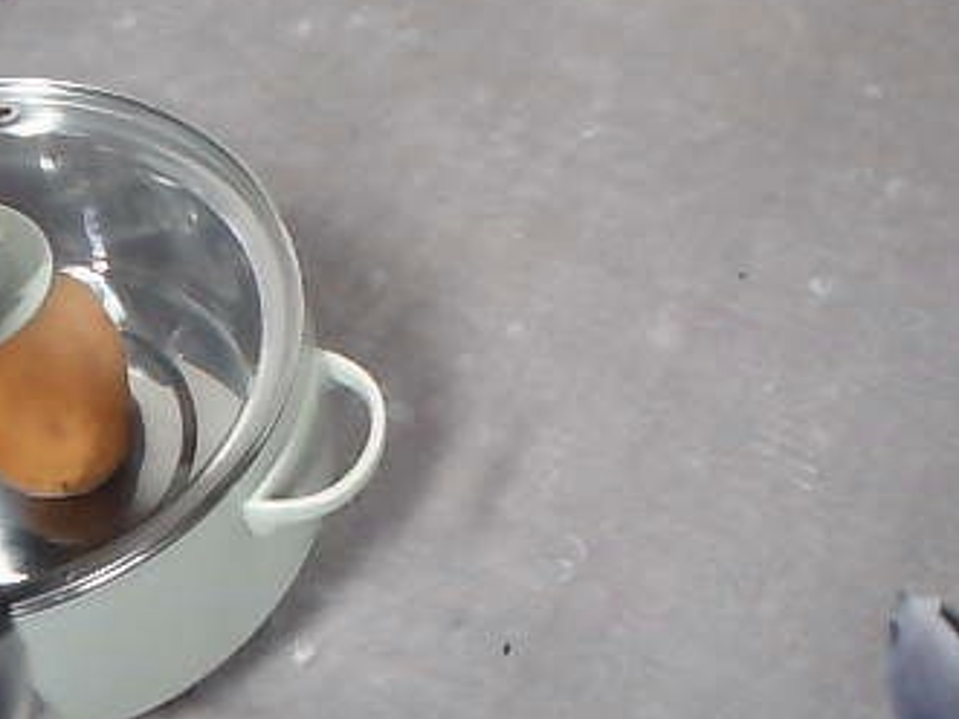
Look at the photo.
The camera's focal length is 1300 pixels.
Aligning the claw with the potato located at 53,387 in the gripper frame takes 6.1 inches to the left and 4.4 inches down.
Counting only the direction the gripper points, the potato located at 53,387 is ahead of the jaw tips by 13.6 inches.
